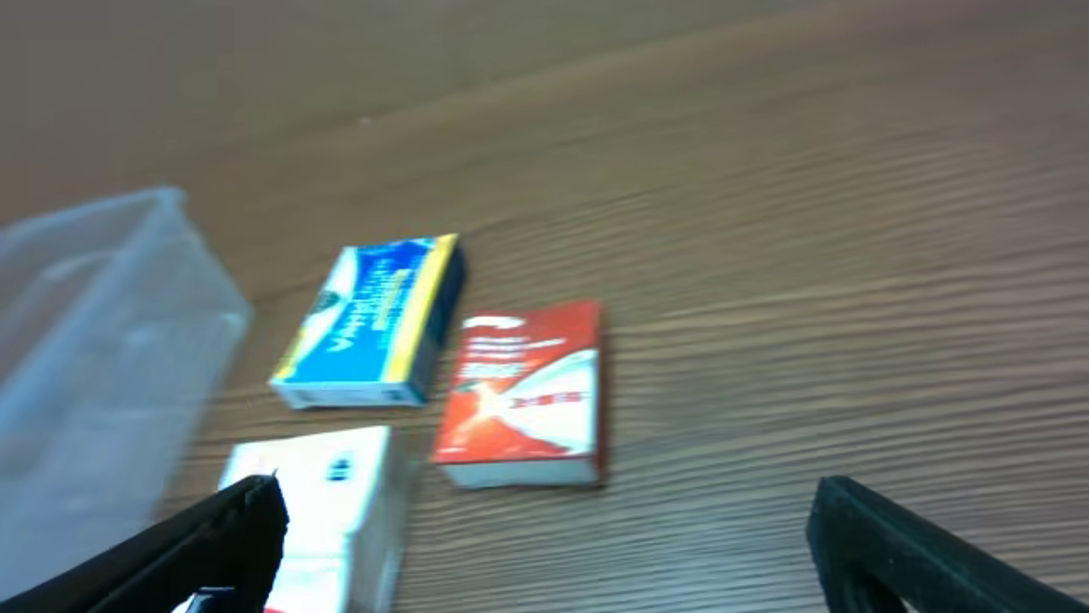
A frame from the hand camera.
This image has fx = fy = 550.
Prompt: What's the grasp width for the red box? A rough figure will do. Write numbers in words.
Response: seventy-one millimetres

